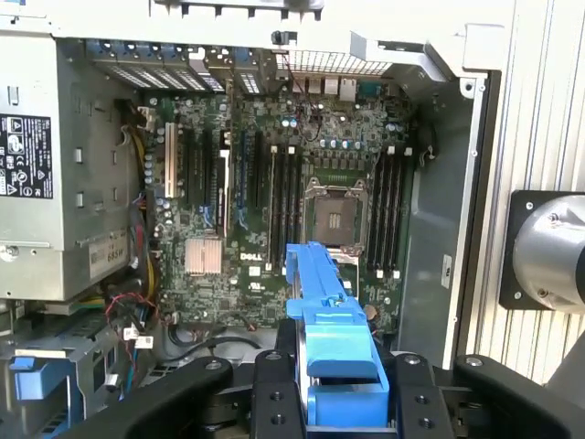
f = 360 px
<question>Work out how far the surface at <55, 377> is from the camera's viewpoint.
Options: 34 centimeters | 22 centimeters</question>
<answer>34 centimeters</answer>
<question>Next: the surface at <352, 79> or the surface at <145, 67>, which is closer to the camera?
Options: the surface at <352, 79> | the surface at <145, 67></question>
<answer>the surface at <145, 67></answer>
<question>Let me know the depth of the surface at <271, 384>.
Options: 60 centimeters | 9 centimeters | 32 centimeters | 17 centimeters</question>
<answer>9 centimeters</answer>
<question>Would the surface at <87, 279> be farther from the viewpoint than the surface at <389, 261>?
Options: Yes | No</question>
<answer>No</answer>
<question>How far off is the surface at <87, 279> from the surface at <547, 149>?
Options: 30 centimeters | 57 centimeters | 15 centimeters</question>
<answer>57 centimeters</answer>
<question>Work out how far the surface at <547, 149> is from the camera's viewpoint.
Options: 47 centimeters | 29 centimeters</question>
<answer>47 centimeters</answer>
